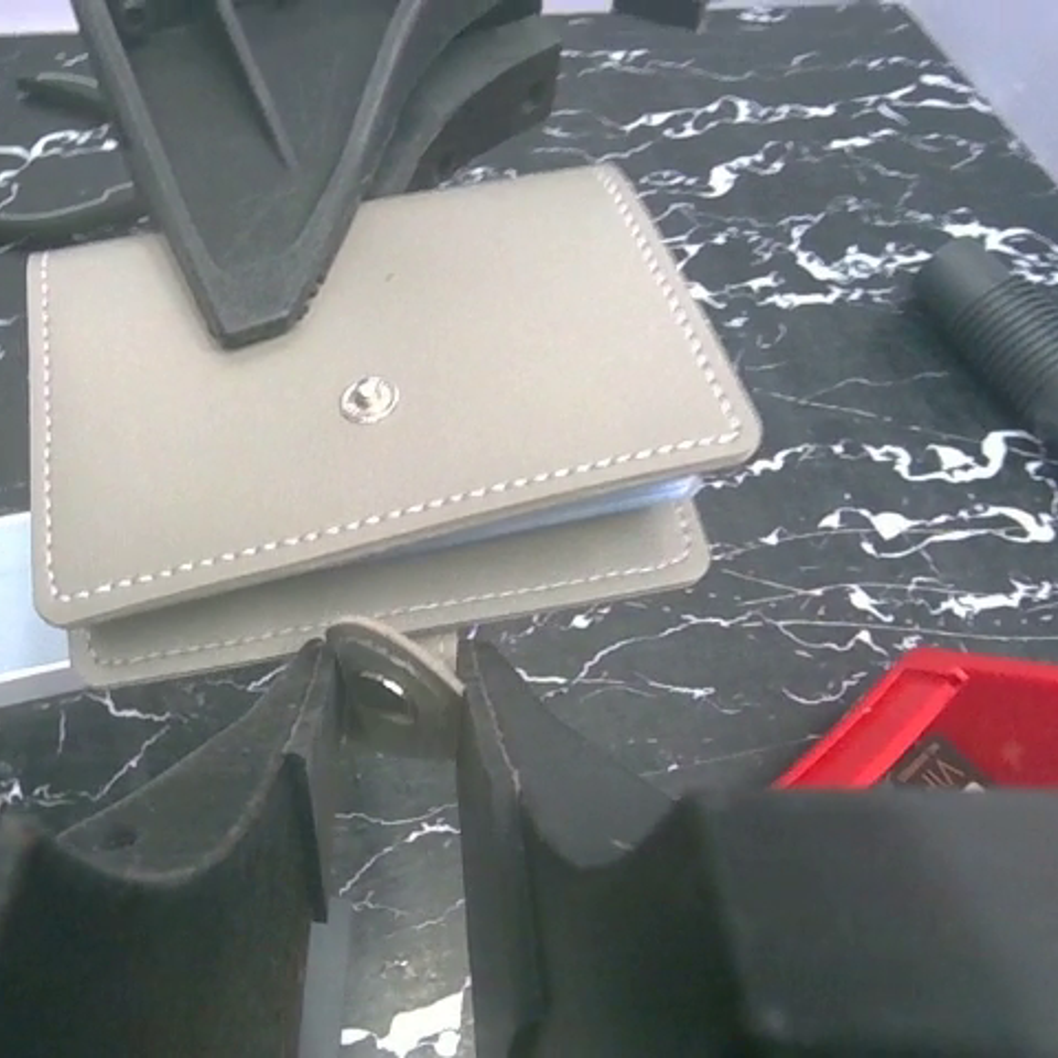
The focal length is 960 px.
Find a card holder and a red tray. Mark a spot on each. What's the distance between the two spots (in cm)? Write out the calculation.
Card holder: pixel (497, 384), depth: about 14.1 cm
Red tray: pixel (970, 717), depth: about 35.9 cm
Offset across the image: about 21.9 cm
Depth offset = 35.9 - 14.1 = 21.8 cm
Total distance = sqrt(offset across the image^2 + depth offset^2) = sqrt(21.9^2 + 21.8^2) = 30.9 cm
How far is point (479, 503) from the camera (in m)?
0.130
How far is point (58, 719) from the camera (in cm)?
35.5
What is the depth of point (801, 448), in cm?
46.5
